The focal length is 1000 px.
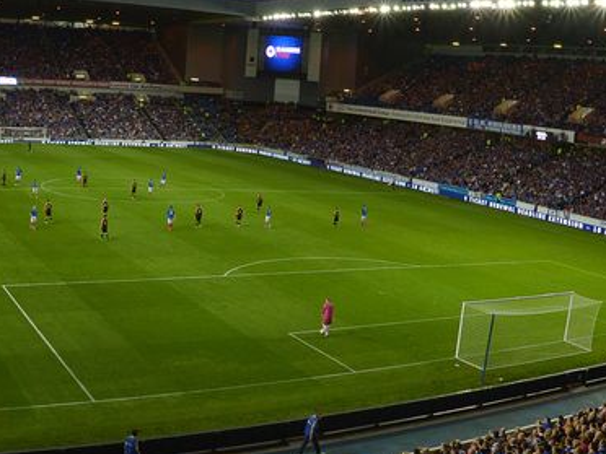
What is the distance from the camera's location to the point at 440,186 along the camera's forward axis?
228ft

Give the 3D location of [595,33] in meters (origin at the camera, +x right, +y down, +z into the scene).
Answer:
(19.48, -13.00, 68.42)

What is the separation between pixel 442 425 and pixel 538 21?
47.1 metres

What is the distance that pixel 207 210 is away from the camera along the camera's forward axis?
54205mm

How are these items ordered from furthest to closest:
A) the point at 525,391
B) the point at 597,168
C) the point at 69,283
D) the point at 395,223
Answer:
the point at 597,168 → the point at 395,223 → the point at 69,283 → the point at 525,391

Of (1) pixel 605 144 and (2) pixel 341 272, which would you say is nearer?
(2) pixel 341 272

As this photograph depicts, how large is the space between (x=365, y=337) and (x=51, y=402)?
11.3m

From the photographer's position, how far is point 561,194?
63275mm

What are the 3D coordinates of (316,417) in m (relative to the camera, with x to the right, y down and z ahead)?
(0.28, 4.33, 22.80)

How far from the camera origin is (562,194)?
2488 inches

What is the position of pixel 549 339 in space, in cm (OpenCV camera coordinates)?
(800, 367, 3328)

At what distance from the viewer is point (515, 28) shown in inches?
2842

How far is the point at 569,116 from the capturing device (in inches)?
2753

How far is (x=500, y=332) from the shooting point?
3346 cm

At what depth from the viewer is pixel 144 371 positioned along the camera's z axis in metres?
27.4

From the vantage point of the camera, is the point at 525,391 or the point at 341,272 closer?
the point at 525,391

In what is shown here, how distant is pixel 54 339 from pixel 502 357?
13601 millimetres

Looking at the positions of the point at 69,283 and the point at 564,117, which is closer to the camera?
the point at 69,283

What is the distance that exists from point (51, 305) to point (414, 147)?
162 ft

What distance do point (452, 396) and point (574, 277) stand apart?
19844mm

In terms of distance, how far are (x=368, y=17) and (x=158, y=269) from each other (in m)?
42.8

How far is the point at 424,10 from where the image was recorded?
68.2m

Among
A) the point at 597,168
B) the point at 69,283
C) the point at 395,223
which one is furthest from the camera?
the point at 597,168
